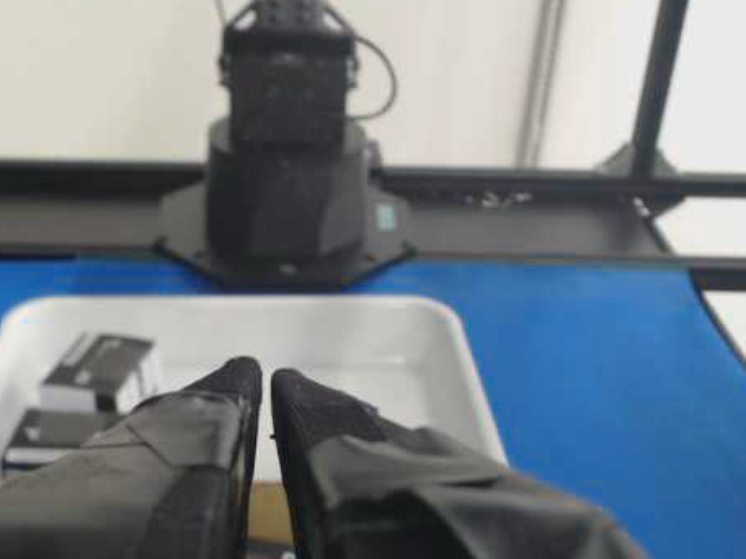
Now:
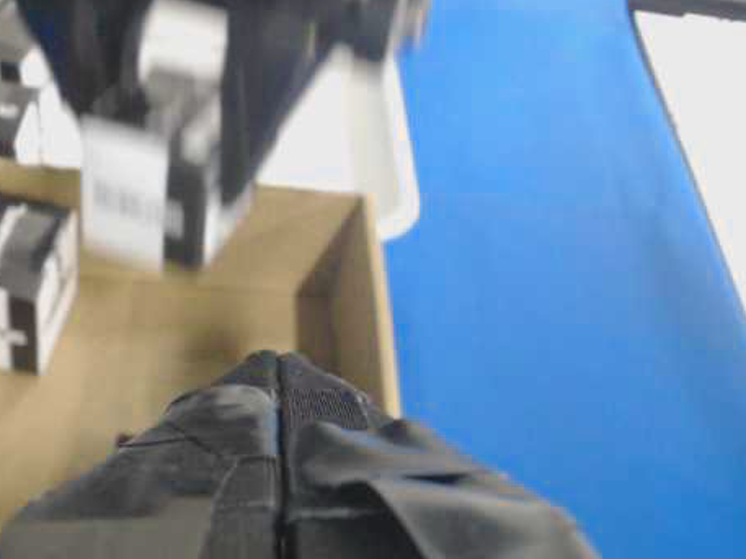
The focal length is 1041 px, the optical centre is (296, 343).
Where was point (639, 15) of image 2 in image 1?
[708, 294]
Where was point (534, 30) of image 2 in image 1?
[606, 318]
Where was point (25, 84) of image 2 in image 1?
[120, 412]
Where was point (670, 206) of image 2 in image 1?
out of view
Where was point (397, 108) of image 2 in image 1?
[481, 401]
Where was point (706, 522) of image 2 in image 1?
out of view
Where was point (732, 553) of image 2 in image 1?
out of view
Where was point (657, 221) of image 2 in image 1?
out of view
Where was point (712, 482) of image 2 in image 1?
out of view
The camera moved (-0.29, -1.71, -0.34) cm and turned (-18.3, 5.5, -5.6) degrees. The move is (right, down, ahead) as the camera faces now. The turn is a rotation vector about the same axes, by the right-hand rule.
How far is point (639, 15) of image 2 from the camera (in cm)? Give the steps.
Same point in image 1: (708, 294)
Lens distortion: small
With the camera's turn undone = (708, 294) rotated by (18.3, -5.5, 5.6) degrees = (637, -10)
Parallax in y = -10 − 15 = -25 px
Pixels from centre = -10 − 343 = -353 px
Depth = (focal length × move down − pixels from centre × move ahead) ÷ parallax = (1041 × (-1.71) − (-353) × (-0.34)) ÷ (-25) = (-1780.11 − 120.02) ÷ (-25) = -1900.13 ÷ (-25) = 76.0 cm
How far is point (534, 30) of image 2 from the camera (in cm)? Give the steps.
Same point in image 1: (606, 318)
Lens distortion: small
With the camera's turn undone = (606, 318) rotated by (18.3, -5.5, 5.6) degrees = (531, 4)
Parallax in y = 4 − 30 = -26 px
Pixels from centre = 4 − 343 = -339 px
Depth = (focal length × move down − pixels from centre × move ahead) ÷ parallax = (1041 × (-1.71) − (-339) × (-0.34)) ÷ (-26) = (-1780.11 − 115.26) ÷ (-26) = -1895.37 ÷ (-26) = 72.9 cm
